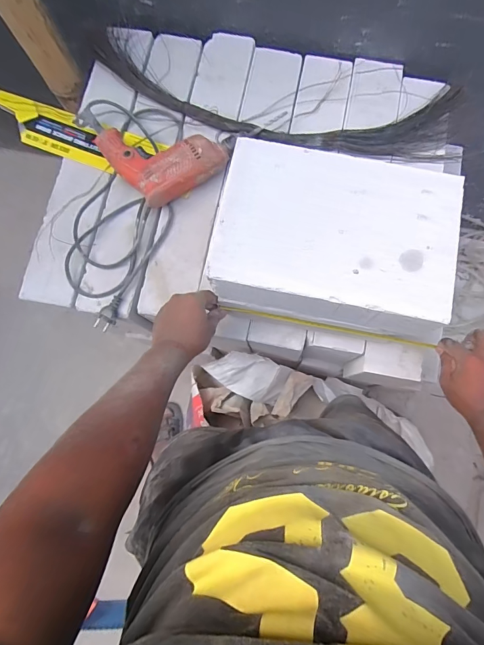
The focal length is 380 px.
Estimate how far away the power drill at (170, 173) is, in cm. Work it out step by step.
Edge pixels: (95, 143), (229, 153)
Actual size ≈ 23.8 cm
Apparent size = √((229 - 95)² + (153 - 143)²) = 134 px
Depth = focal length · actual size / apparent size = 380 · 23.8 / 134 = 67.5 cm
